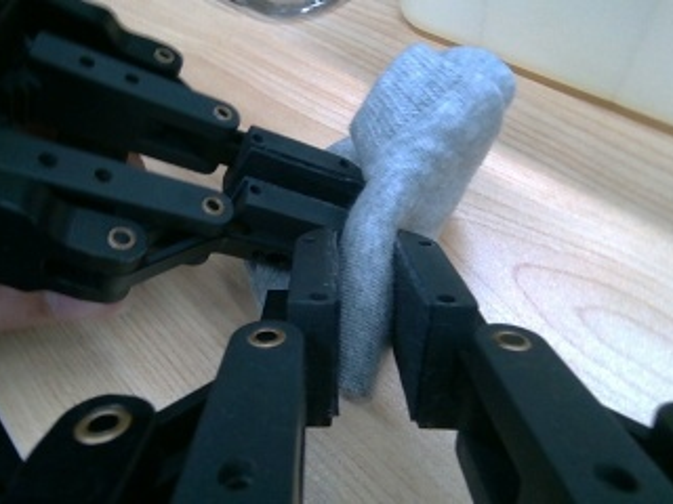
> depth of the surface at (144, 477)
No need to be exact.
around 2 in
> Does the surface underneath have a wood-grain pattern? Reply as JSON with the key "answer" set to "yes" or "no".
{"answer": "yes"}
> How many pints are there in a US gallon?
Eight pints
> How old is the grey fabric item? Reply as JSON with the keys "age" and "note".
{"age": null, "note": "The photo can't show how old the item is."}
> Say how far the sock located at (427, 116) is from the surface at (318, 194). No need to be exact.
around 2 in
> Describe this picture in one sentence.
Two black robotic grippers are holding a bunched-up piece of grey fabric, which looks like a sock, over a light wooden surface.
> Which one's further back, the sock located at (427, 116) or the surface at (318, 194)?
the surface at (318, 194)
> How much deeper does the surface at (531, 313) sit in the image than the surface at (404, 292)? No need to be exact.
around 2 in
